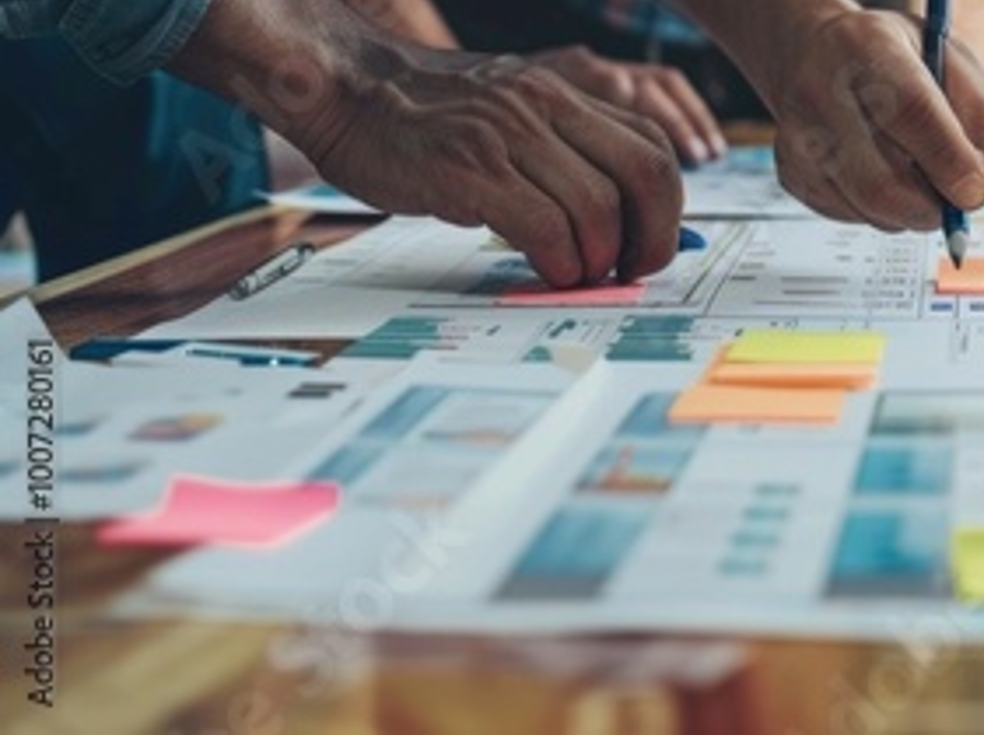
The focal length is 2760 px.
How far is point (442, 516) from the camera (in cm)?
89.0
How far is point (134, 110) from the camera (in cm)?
153.9
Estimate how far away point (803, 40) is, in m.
1.232
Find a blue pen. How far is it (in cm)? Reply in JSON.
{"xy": [940, 68], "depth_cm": 124.0}
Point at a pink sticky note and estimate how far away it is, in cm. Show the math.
Position in the image: (225, 516)
Edges: (99, 530), (337, 502)
Size in pixels = √((337 − 99)² + (530 − 502)²) = 240 px
True size ≈ 7.8 cm
Depth = focal length × true size / size in pixels = 2760 × 7.8 / 240 = 89.7 cm
